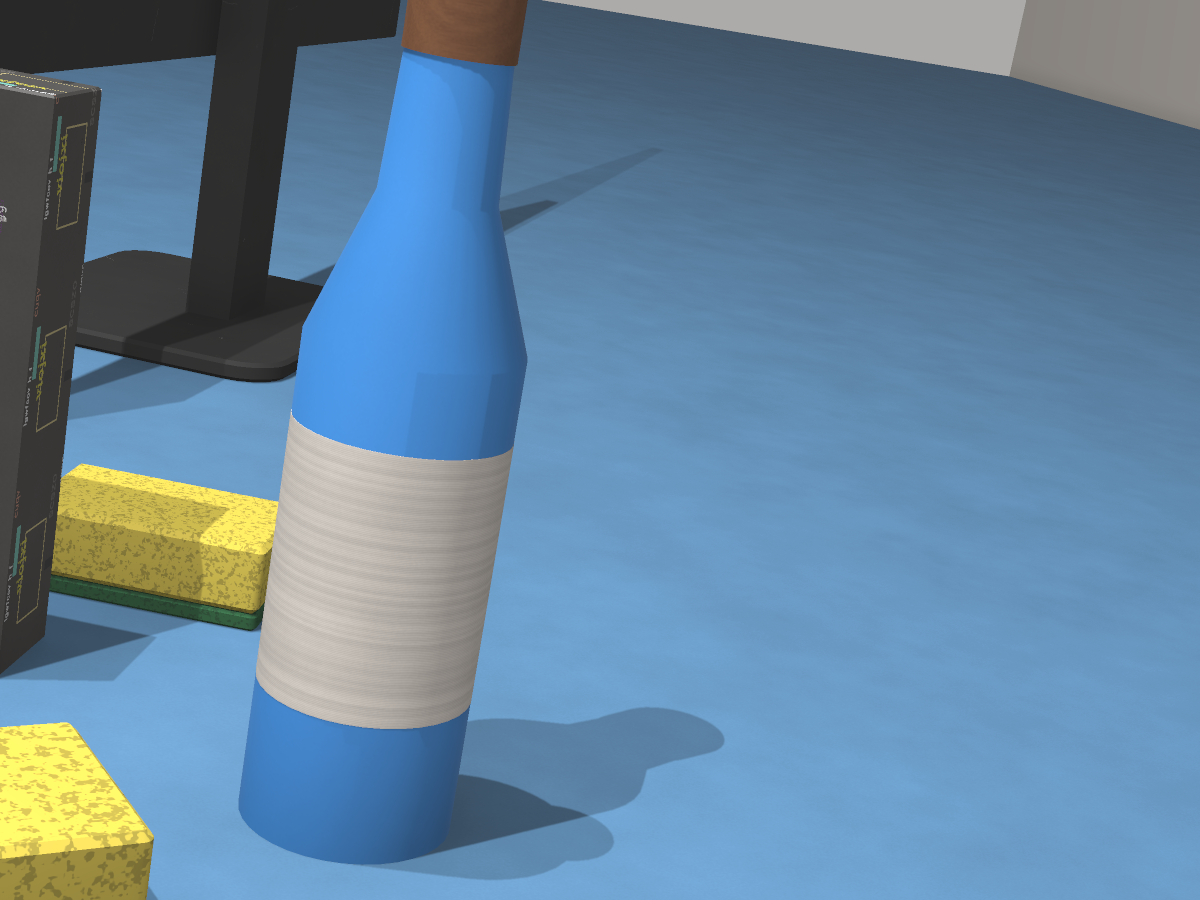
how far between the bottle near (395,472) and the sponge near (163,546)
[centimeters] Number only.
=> 19.7
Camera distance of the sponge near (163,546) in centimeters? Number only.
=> 67.3
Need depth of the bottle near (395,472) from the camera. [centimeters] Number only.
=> 50.4
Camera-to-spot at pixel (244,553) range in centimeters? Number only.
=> 67.1
